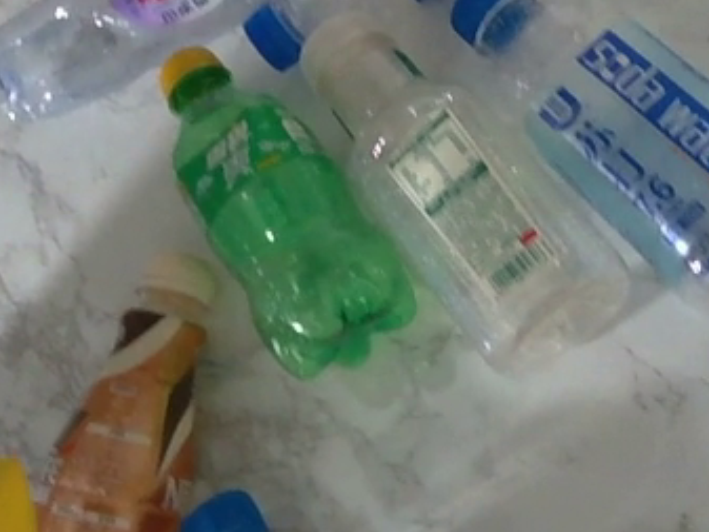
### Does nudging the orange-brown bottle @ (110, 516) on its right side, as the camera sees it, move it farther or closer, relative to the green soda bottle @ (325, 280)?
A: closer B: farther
B

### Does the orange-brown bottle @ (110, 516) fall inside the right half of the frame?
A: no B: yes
A

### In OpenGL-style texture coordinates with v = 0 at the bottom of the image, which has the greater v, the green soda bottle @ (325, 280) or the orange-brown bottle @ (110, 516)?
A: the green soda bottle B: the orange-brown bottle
A

